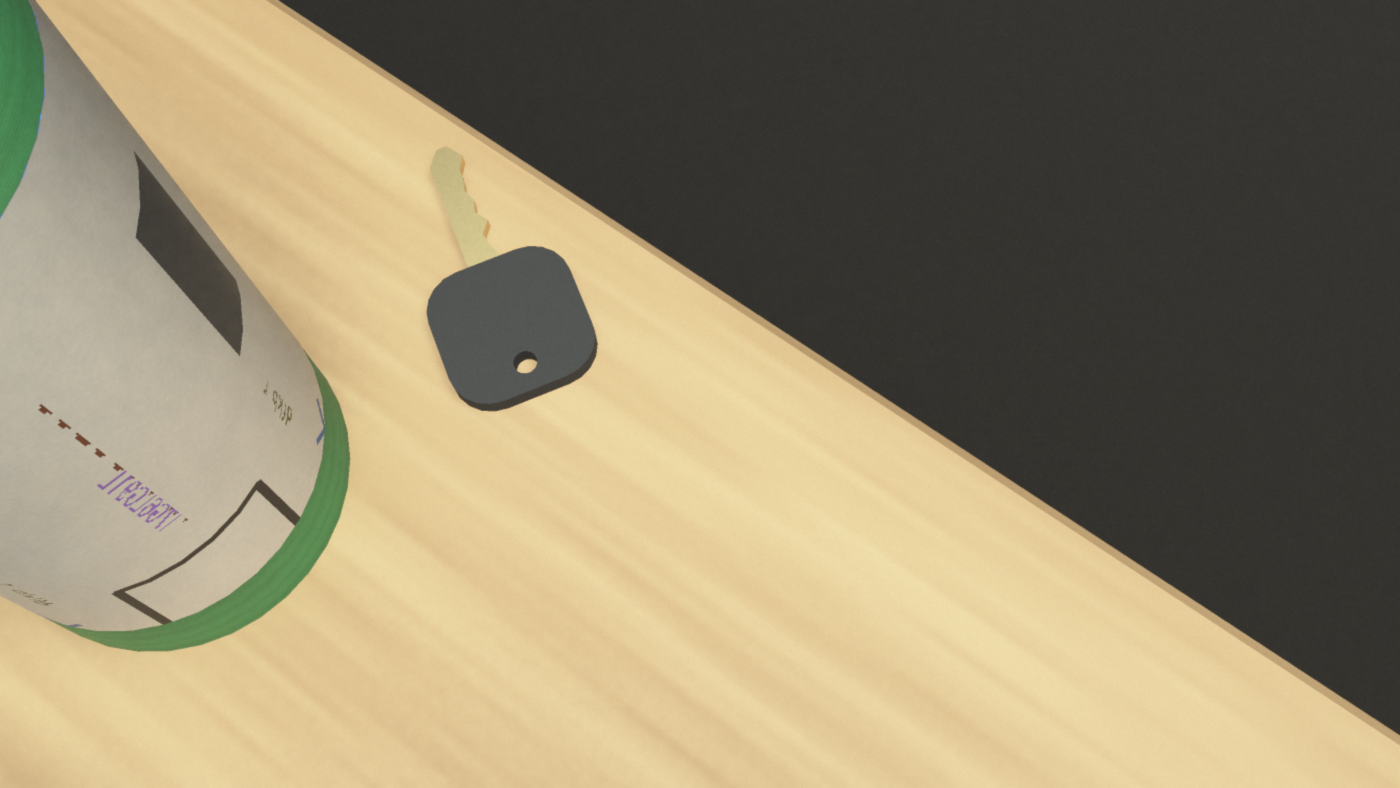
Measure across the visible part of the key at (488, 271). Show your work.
Real span ≈ 2.1 cm
Opposite edges: (430, 295), (547, 249)
Apparent span = √((547 − 430)² + (295 − 249)²) = 126 px
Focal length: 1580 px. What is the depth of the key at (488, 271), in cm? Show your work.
Distance from the camera = focal length × real span / apparent span = 1580 × 2.1 / 126 = 26.3 cm
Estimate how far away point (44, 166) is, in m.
0.16
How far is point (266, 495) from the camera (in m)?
0.23
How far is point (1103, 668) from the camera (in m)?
0.24
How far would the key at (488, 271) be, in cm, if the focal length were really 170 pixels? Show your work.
Distance from the camera = focal length × real span / apparent span = 170 × 2.1 / 126 = 2.8 cm
